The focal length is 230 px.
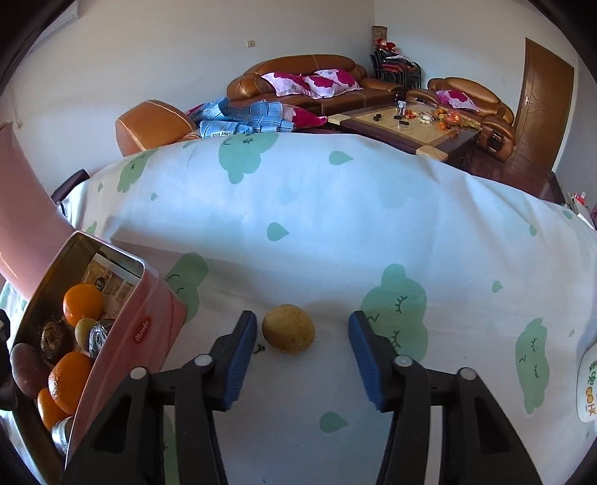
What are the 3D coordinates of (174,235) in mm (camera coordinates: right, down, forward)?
(-100, -17, 161)

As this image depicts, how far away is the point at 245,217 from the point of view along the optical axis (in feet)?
0.475

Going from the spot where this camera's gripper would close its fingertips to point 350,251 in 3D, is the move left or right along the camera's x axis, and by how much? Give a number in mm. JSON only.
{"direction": "right", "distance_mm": 27}

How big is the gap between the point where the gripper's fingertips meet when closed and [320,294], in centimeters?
1.8

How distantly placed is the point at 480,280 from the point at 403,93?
3.498 metres

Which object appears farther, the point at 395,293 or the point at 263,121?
the point at 263,121

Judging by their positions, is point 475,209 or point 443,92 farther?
point 443,92

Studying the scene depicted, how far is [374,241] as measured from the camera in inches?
4.92

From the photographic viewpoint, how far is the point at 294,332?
10.3 cm

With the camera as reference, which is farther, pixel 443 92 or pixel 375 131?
pixel 443 92

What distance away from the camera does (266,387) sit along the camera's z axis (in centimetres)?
10.7

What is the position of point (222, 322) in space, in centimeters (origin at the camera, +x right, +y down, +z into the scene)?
(-4.8, 4.1, 13.2)

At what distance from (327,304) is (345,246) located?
0.116 feet

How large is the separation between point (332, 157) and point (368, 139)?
34 mm

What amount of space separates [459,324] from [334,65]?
3270mm

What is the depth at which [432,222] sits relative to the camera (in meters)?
0.113

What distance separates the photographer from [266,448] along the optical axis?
0.085 metres

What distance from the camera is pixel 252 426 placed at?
3.66 inches

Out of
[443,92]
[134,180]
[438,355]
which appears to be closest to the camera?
[438,355]

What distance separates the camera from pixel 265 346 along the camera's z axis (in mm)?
122

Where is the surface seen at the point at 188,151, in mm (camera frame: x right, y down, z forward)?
(-93, -86, 158)

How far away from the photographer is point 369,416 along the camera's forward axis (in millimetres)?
92

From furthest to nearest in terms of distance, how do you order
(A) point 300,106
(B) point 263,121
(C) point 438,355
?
(A) point 300,106, (B) point 263,121, (C) point 438,355

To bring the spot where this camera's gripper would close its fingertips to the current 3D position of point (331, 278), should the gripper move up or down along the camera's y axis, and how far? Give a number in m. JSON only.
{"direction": "up", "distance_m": 0.024}

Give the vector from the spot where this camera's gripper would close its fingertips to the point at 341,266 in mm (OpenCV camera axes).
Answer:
(23, -31, 4)

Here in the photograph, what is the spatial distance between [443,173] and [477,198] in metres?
0.028

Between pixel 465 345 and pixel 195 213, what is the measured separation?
0.669ft
